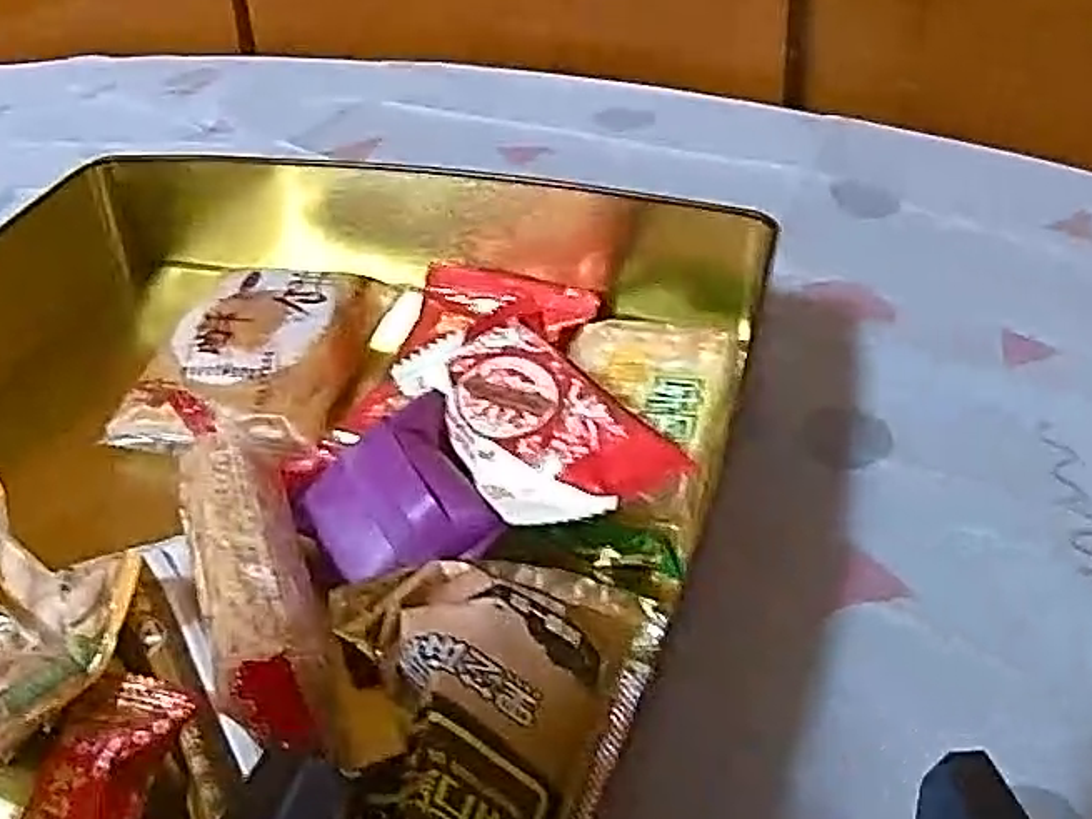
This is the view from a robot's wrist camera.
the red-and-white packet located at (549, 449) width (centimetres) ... 4.2
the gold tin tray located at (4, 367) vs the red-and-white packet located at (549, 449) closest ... red-and-white packet
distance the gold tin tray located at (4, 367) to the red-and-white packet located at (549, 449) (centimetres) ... 23.7
